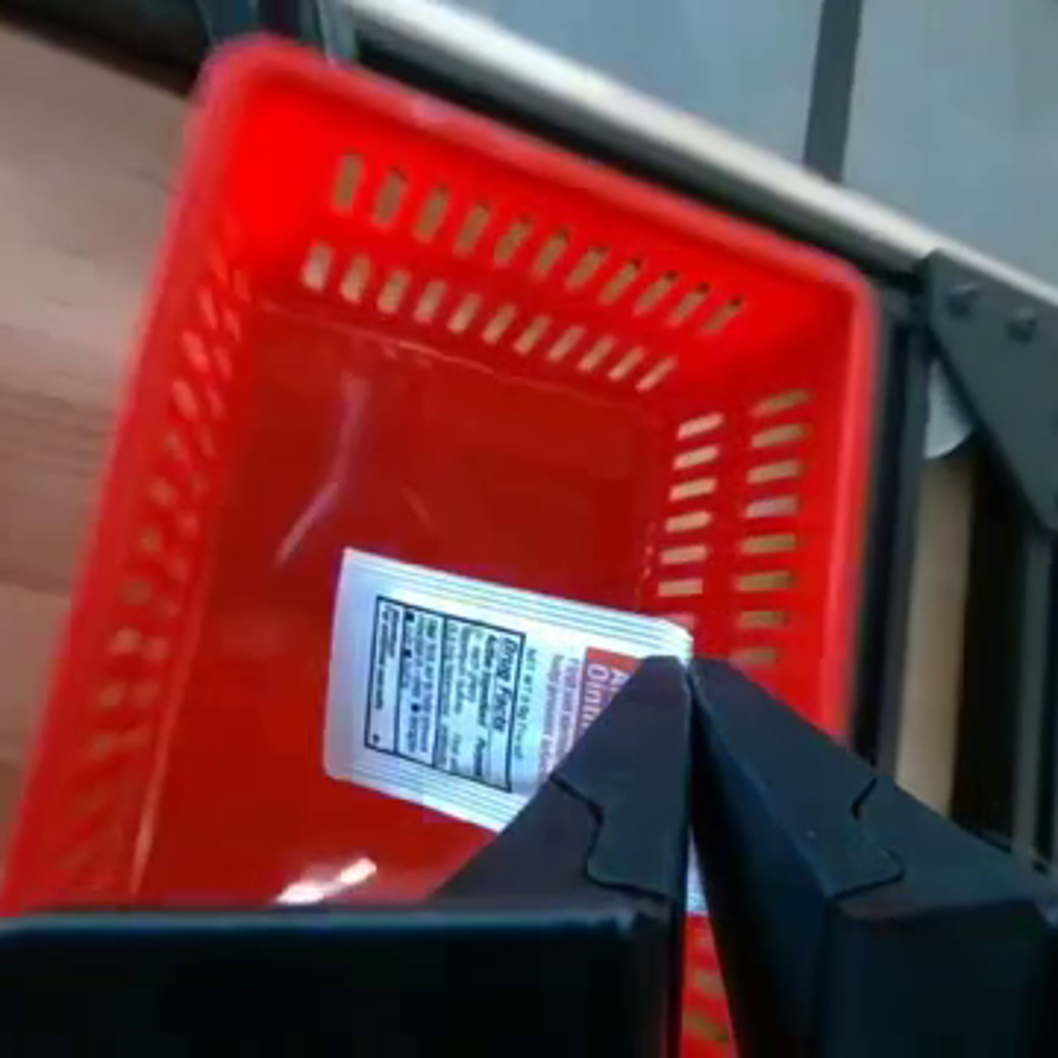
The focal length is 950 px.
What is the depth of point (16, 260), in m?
0.161
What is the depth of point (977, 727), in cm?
22.3
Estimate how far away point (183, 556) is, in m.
0.151
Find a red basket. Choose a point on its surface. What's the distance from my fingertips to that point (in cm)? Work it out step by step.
Where the fingertips would meet: at (690, 696), depth: about 10.9 cm
Red basket: at (506, 377), depth: about 19.2 cm
Ahead = object depth - fingertip depth = 19.2 - 10.9 = 8.3 cm
Right of the fingertips: about -2.9 cm
Down from the fingertips: about -5.0 cm
Total distance = sqrt(ahead^2 + right^2 + down^2) = sqrt(8.3^2 + (-2.9)^2 + (-5.0)^2) = 10.1 cm
